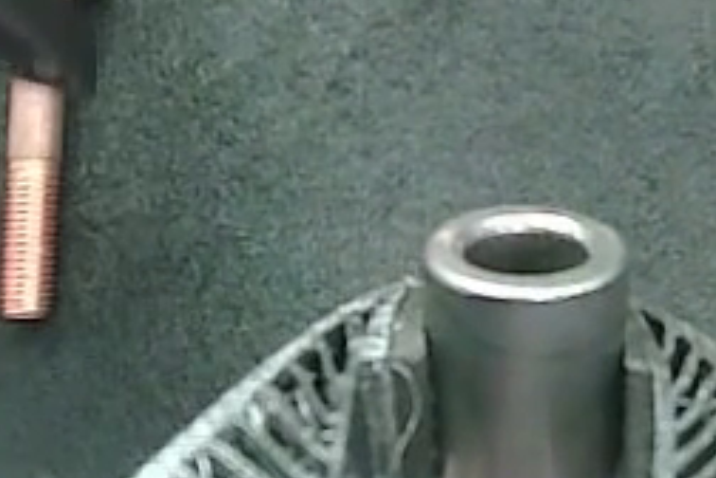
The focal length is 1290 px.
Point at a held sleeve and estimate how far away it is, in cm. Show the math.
Pixel: (524, 468)
Edges: (436, 416), (623, 416)
Span in pixels = 623 - 436 = 187 px
Real span: about 1.8 cm
Distance from the camera = focal length * real span / span in pixels = 1290 * 1.8 / 187 = 12.4 cm
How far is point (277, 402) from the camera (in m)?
0.111
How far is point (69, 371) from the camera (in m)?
0.246
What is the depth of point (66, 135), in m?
0.259
